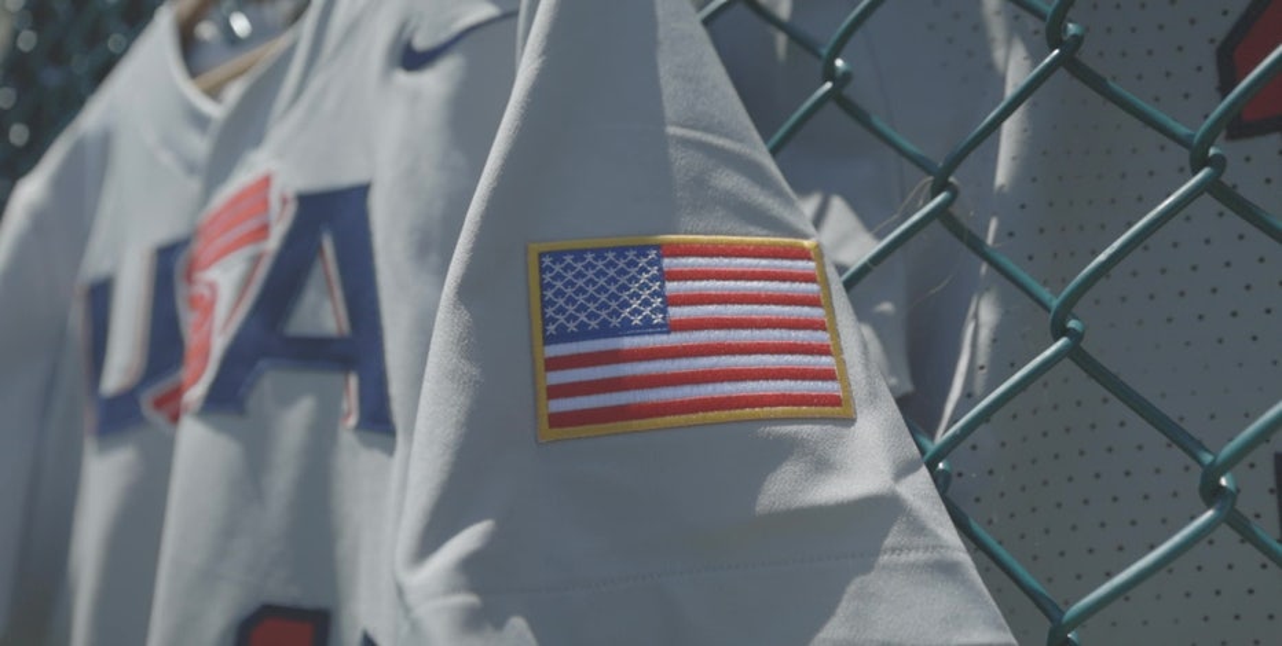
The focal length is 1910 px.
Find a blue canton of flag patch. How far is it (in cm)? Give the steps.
Location: (603, 293)
Edges: (544, 298), (662, 287)
Size in the image = sqrt((662 - 544)^2 + (298 - 287)^2) = 119 px
Physical size ≈ 3.6 cm
Distance = focal length * physical size / size in the image = 1910 * 3.6 / 119 = 57.8 cm
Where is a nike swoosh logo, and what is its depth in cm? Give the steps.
Location: (438, 50)
Edges: (400, 63), (515, 11)
Size in the image = sqrt((515 - 400)^2 + (63 - 11)^2) = 126 px
Physical size ≈ 4.6 cm
Distance = focal length * physical size / size in the image = 1910 * 4.6 / 126 = 69.7 cm
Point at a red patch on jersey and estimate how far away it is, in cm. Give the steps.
Location: (208, 276)
Edges: (183, 389), (266, 175)
Size in the image = sqrt((266 - 183)^2 + (389 - 175)^2) = 230 px
Physical size ≈ 9.4 cm
Distance = focal length * physical size / size in the image = 1910 * 9.4 / 230 = 78.1 cm
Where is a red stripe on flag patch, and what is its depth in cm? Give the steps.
Location: (693, 407)
Edges: (548, 418), (839, 396)
Size in the image = sqrt((839 - 548)^2 + (418 - 396)^2) = 292 px
Physical size ≈ 8.7 cm
Distance = focal length * physical size / size in the image = 1910 * 8.7 / 292 = 56.9 cm
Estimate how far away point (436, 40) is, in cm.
70.1
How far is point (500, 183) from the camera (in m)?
0.586
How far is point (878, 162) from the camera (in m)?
0.682
